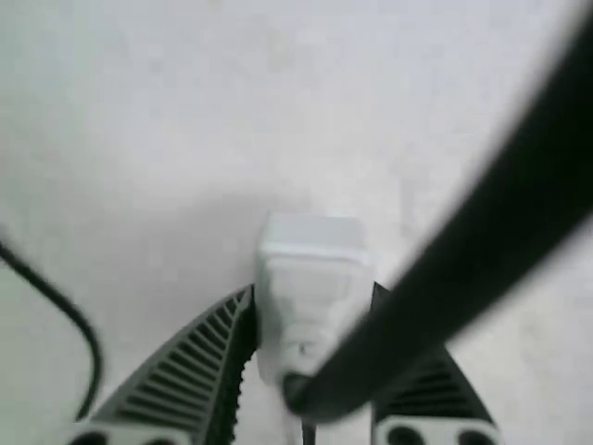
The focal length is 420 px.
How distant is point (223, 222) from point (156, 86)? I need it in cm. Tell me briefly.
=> It comes to 4.4 cm.
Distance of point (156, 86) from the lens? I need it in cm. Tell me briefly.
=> Close to 11.4 cm.
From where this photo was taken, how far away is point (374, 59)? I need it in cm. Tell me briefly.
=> 11.1 cm.
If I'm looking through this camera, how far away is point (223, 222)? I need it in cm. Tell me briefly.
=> About 13.1 cm from the camera.
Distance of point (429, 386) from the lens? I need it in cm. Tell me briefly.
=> Around 8.5 cm.
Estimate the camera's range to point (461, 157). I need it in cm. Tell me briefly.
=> Close to 12.3 cm.
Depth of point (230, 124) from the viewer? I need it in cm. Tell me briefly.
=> Approximately 11.8 cm.
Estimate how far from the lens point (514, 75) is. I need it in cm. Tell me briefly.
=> Looks like 11.3 cm.
